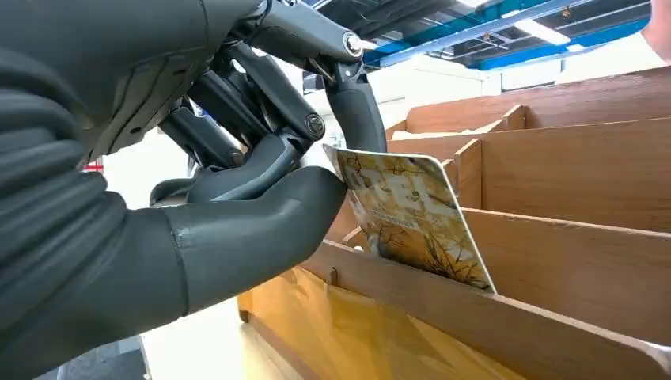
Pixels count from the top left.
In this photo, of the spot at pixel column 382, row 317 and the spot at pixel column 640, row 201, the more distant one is the spot at pixel column 640, row 201.
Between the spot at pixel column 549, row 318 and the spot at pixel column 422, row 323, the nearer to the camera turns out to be the spot at pixel column 549, row 318.
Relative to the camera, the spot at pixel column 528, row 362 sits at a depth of 78 millimeters.
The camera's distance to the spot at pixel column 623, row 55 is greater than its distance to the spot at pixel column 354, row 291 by 519 millimeters.
